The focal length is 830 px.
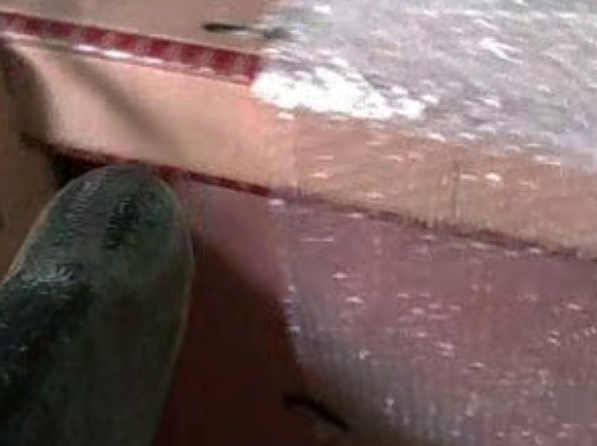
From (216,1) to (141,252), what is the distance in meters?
0.445

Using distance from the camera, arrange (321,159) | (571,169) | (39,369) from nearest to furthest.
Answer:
(39,369) → (571,169) → (321,159)

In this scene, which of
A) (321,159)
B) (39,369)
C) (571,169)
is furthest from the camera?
(321,159)

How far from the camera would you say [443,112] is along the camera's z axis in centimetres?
38.2

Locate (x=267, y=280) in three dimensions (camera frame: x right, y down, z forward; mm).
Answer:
(-20, 38, 549)

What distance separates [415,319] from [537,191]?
151 mm

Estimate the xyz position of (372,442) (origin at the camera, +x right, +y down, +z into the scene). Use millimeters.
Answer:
(56, 165, 613)

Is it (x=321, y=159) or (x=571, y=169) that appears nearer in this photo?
(x=571, y=169)

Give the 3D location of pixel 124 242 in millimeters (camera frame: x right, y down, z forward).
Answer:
(-17, 2, 85)

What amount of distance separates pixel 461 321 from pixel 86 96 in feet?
0.833

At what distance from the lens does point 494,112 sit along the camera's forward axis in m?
0.375

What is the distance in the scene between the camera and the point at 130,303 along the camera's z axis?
0.266 feet

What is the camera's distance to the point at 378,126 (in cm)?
39.4

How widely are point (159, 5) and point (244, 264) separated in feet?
0.571

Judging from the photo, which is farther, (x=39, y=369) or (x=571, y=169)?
(x=571, y=169)

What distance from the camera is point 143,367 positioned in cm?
8.4

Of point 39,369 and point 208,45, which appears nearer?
point 39,369

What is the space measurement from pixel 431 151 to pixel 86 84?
20.8 centimetres

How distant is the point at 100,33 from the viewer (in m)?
0.468

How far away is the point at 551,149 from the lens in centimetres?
36.5

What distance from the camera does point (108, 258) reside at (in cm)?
8.1

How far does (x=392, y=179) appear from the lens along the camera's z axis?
0.411 meters
